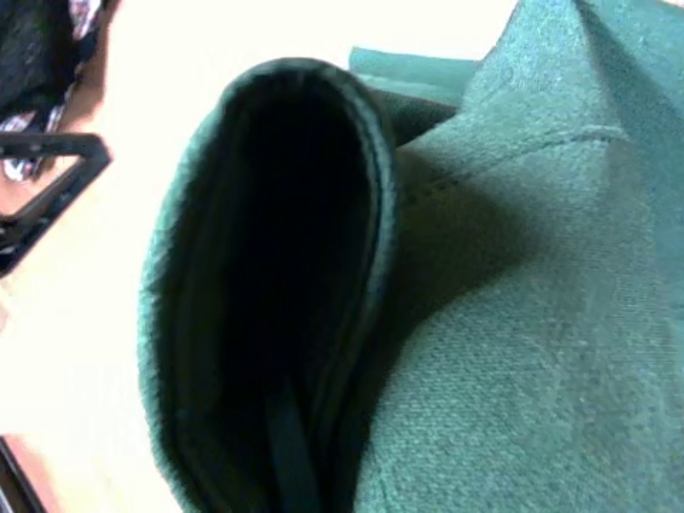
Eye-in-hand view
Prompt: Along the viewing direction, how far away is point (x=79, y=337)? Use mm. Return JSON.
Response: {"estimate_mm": 433}

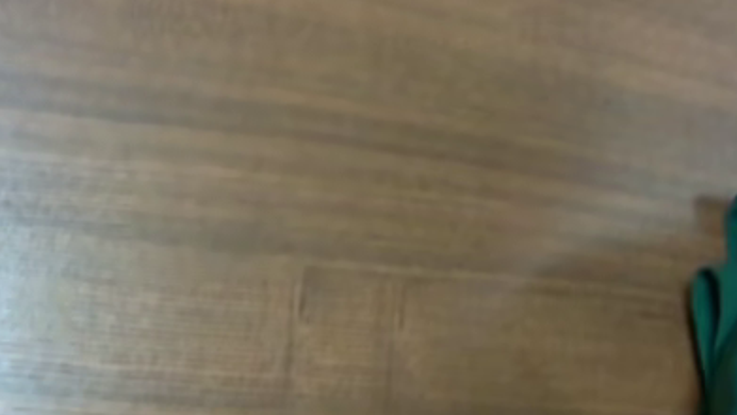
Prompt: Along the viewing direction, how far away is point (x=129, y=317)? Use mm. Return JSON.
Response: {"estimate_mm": 193}

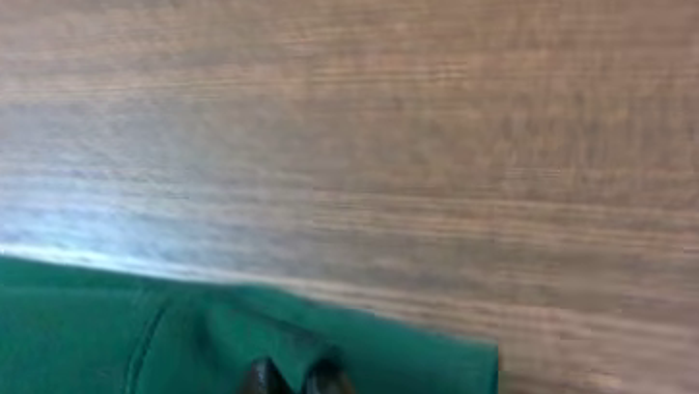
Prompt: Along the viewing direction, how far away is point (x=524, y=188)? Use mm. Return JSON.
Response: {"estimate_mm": 161}

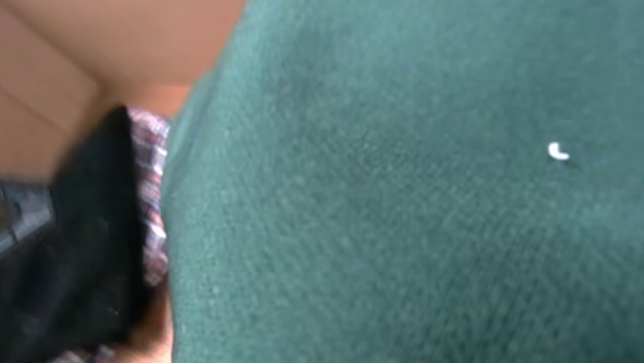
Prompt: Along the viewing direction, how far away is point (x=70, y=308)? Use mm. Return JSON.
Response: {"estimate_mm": 490}

